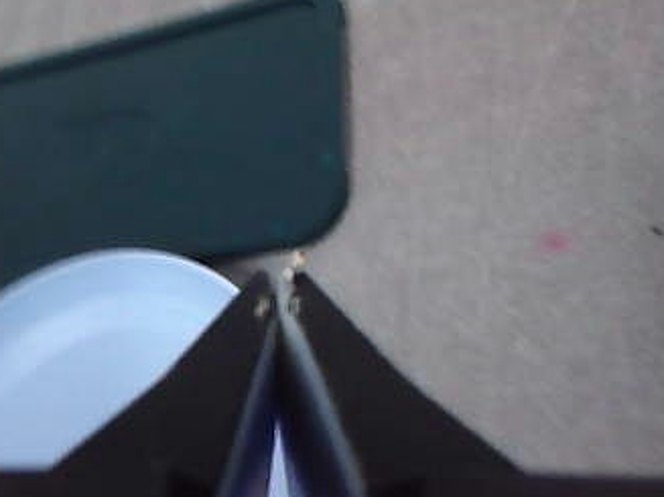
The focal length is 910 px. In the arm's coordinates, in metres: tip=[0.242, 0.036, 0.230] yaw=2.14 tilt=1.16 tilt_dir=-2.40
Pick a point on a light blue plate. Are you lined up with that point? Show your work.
Light blue plate: pixel (76, 339)
Going straight down, the gripper lands: below the image
Offset right in the image ≈ -0.179 m
Offset up in the image ≈ 0.151 m
Image right, in the arm's axes = (cos(yaw), sin(yaw)) = (cos(2.14), sin(2.14)) = (-0.539, 0.842)
Image up, in the arm's axes = (-sin(yaw), cos(yaw)) = (-0.842, -0.539)
Move = offset right * image right + offset up * image up = -0.179 * (-0.539, 0.842) + 0.151 * (-0.842, -0.539) = (-0.031, -0.232) m
Goal = tip + move = (0.242, 0.036) + (-0.031, -0.232) = (0.211, -0.196) m
Distance to move = sqrt((-0.031)^2 + (-0.232)^2) = 0.234 m
Lined up (within 0.02 m)? 0.234 >= 0.02, so no
